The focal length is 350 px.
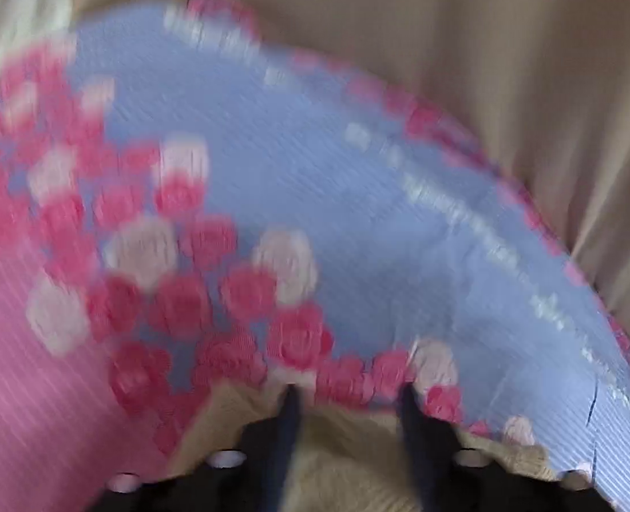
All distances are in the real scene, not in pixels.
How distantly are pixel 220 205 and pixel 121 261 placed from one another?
0.058 metres

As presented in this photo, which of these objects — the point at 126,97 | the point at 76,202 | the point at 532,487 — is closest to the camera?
the point at 532,487

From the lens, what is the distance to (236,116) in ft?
0.703

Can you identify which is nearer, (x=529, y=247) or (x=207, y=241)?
(x=207, y=241)

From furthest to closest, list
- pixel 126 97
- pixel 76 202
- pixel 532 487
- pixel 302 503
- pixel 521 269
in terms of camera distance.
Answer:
pixel 521 269
pixel 126 97
pixel 76 202
pixel 302 503
pixel 532 487

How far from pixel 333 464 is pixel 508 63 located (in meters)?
0.322

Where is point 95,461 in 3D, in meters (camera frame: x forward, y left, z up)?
(0.106, 0.094, -0.079)

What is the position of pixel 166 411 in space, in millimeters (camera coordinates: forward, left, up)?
(127, 63, -62)

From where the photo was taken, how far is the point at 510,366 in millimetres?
198

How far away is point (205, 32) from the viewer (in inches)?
10.25

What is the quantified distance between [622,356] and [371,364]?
38.6cm

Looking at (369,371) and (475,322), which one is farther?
(475,322)

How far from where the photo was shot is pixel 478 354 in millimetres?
192

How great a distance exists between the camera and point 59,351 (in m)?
0.120

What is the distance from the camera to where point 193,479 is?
65 mm

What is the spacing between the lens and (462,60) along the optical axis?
10.26 inches

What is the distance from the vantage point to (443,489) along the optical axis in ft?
0.214

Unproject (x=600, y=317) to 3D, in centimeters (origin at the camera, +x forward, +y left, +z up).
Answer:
(30.6, -33.1, -6.0)

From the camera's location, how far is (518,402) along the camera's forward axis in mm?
186

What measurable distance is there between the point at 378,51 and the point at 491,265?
0.743 feet

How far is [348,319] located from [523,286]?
0.558 ft

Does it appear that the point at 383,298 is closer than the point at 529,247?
Yes

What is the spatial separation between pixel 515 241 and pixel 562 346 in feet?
0.336
